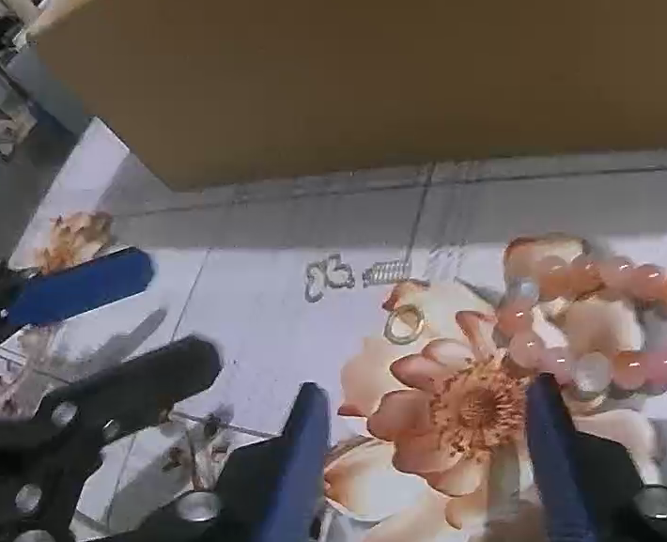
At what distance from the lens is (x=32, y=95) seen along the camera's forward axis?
56.06 inches

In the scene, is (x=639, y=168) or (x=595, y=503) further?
(x=639, y=168)

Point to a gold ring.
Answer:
(403, 328)

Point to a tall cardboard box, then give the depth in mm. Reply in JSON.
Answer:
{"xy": [505, 9], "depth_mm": 137}

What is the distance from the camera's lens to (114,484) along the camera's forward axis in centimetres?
20.8

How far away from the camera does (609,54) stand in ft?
0.449

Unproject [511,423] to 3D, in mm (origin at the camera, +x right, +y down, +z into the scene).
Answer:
(46, 40, 144)

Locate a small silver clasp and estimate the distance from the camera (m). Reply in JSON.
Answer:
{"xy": [388, 271], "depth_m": 0.194}

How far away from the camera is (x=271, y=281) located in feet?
0.724

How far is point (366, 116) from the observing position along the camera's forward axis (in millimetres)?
198

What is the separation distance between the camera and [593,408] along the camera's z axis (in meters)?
0.134

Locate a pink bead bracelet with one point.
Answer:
(617, 325)

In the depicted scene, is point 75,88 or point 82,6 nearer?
point 82,6

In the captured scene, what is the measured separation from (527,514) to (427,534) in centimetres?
2.7

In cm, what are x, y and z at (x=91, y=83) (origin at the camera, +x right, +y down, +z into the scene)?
(-11.0, -8.1, 23.3)

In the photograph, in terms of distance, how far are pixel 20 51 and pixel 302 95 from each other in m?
1.535

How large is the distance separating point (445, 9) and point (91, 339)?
0.218 metres

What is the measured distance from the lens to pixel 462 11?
14.3cm

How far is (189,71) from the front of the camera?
0.205 m

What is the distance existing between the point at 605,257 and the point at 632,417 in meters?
0.047

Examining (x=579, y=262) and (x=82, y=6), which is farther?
(x=82, y=6)
